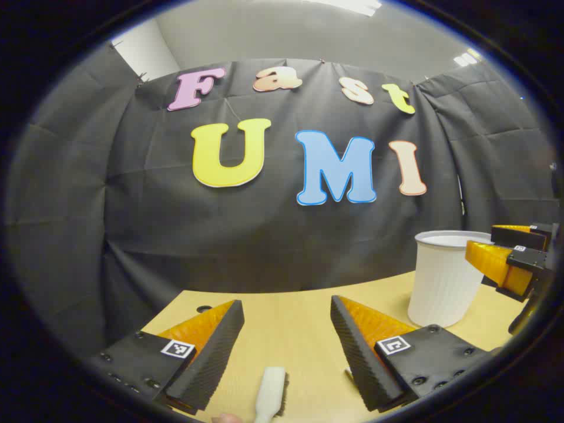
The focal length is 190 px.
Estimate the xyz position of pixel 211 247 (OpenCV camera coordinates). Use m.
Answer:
(-0.273, 0.157, 0.675)

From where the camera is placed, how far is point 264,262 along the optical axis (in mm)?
686

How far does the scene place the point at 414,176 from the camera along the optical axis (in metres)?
0.744

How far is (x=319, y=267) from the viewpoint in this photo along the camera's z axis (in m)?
0.700

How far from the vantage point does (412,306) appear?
0.362 meters

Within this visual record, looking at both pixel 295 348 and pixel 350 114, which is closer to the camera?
pixel 295 348

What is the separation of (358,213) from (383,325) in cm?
68.9

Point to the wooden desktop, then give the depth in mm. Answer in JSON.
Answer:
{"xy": [289, 328], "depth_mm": 425}

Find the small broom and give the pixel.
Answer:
(269, 394)

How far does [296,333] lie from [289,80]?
1186 mm

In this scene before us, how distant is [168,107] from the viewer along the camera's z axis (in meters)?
0.713

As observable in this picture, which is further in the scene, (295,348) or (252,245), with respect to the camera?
(252,245)

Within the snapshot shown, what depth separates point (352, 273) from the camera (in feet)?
2.305

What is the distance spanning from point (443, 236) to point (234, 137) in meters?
0.883

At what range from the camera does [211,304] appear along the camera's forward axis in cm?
55.2

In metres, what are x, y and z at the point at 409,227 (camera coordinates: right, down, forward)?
(0.592, 0.080, 0.724)

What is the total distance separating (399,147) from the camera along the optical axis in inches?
29.51

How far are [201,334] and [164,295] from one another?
32.68 inches

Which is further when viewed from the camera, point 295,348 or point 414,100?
point 414,100
